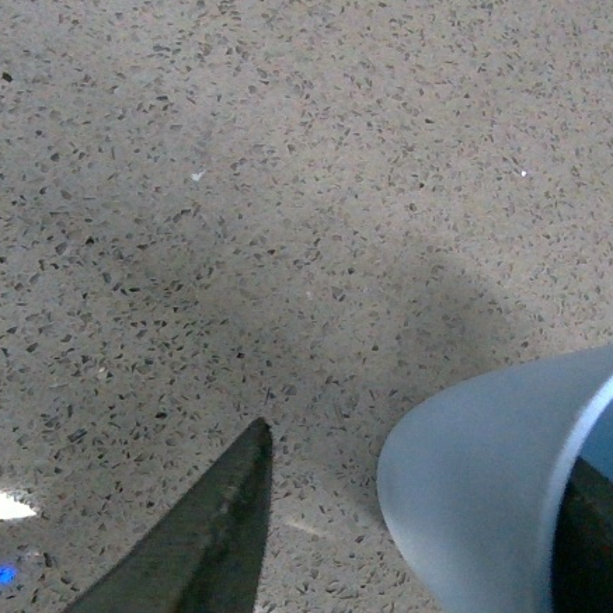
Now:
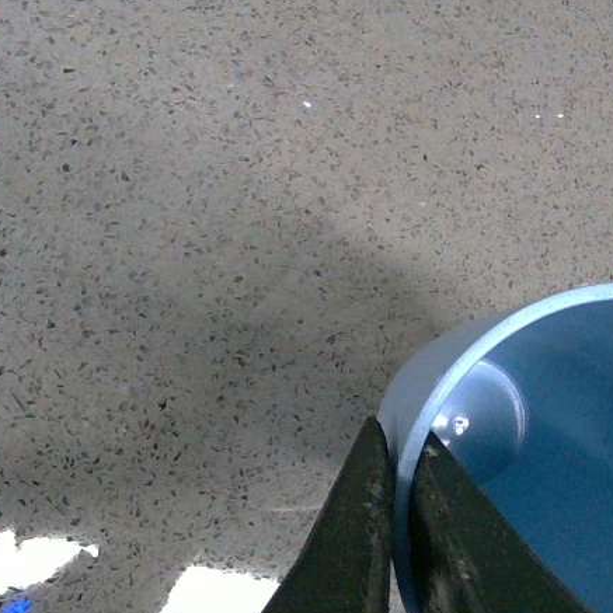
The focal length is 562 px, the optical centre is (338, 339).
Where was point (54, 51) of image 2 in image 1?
[425, 102]
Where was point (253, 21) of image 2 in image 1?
[574, 116]
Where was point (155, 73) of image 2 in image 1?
[496, 142]
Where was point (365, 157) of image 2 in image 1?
out of view
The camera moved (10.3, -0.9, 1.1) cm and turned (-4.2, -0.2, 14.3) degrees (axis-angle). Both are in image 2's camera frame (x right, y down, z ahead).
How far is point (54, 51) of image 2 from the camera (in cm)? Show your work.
In image 1: (425, 102)
Lens distortion: small
With the camera's turn undone = (425, 102) rotated by (4.2, 0.2, -14.3) degrees = (361, 37)
Disparity in x = 361 - 54 = 307 px
Pixels from centre = 361 - 338 = 23 px
Depth = (focal length · move right - pixels from centre · move ahead) / disparity = (562 · 10.3 - 23 · 1.1) / 307 = (5788.6 - 25.3) / 307 = 5763.3 / 307 = 18.8 cm
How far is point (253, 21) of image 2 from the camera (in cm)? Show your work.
In image 1: (574, 116)
Lens distortion: small
With the camera's turn undone = (574, 116) rotated by (4.2, 0.2, -14.3) degrees = (515, 12)
Disparity in x = 515 - 253 = 262 px
Pixels from centre = 515 - 338 = 177 px
Depth = (focal length · move right - pixels from centre · move ahead) / disparity = (562 · 10.3 - 177 · 1.1) / 262 = (5788.6 - 194.7) / 262 = 5593.9 / 262 = 21.4 cm
